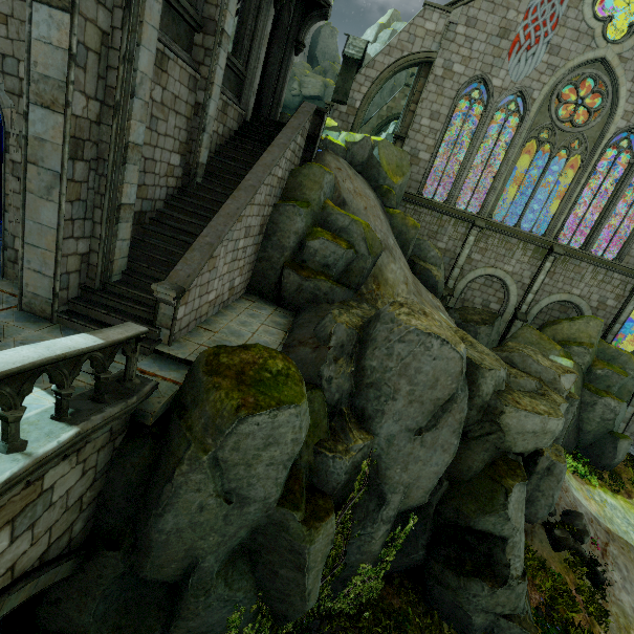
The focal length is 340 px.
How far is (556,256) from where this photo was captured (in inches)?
789

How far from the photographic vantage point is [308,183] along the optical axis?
41.3 feet

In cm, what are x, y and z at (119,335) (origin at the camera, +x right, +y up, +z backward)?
(-288, -27, -495)

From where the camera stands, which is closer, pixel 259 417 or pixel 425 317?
pixel 259 417

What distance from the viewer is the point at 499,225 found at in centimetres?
2009

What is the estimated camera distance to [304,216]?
1212cm

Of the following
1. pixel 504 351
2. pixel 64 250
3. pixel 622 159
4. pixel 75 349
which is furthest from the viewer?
pixel 622 159

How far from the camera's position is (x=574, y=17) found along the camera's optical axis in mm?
17080

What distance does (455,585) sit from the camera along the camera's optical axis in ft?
31.4

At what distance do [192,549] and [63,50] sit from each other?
8889 millimetres

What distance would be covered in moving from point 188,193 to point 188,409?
690cm

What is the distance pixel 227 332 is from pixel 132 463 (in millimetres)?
3949

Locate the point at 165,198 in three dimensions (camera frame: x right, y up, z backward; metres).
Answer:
(-4.36, 3.41, -9.64)

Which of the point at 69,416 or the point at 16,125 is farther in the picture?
the point at 16,125

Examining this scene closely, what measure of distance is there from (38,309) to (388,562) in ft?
35.8

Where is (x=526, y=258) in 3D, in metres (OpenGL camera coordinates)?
(13.06, 3.67, -20.67)

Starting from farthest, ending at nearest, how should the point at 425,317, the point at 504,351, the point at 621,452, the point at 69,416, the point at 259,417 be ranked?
1. the point at 621,452
2. the point at 504,351
3. the point at 425,317
4. the point at 259,417
5. the point at 69,416

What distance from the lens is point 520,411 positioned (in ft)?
28.6

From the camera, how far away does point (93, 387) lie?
551 centimetres

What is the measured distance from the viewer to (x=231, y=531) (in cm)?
632

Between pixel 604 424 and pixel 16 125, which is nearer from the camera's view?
pixel 16 125

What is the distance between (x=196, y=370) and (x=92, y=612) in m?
4.43

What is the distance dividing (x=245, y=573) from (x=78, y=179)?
342 inches
